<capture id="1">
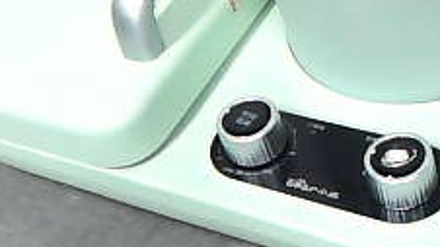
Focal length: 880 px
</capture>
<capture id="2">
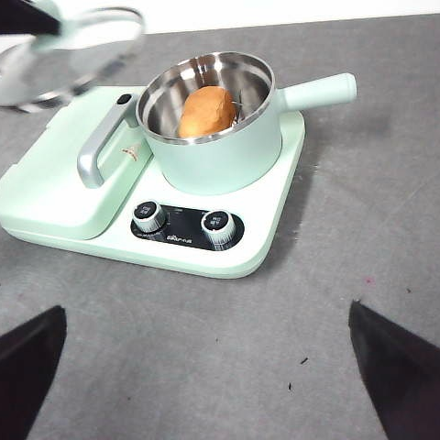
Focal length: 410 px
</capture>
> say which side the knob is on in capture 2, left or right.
left
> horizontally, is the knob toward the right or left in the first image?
right
